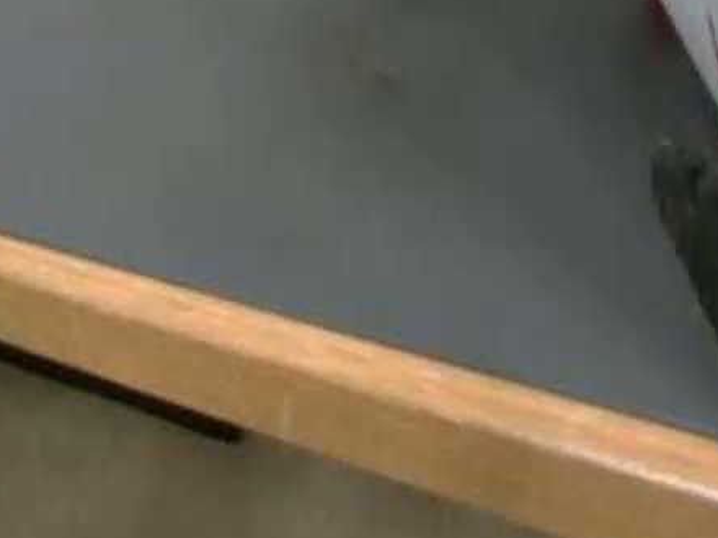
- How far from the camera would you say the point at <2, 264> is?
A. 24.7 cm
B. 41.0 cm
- A. 24.7 cm
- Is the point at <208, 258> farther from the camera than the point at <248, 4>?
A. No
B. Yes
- A. No
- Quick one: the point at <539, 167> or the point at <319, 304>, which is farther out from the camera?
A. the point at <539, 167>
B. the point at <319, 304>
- A. the point at <539, 167>
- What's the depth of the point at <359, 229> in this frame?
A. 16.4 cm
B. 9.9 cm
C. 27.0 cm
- C. 27.0 cm
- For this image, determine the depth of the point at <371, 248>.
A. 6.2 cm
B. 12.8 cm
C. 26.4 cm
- C. 26.4 cm
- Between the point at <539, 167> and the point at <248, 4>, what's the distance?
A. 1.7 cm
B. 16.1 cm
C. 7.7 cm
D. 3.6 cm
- B. 16.1 cm
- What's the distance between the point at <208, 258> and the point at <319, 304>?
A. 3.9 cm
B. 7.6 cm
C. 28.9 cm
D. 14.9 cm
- A. 3.9 cm
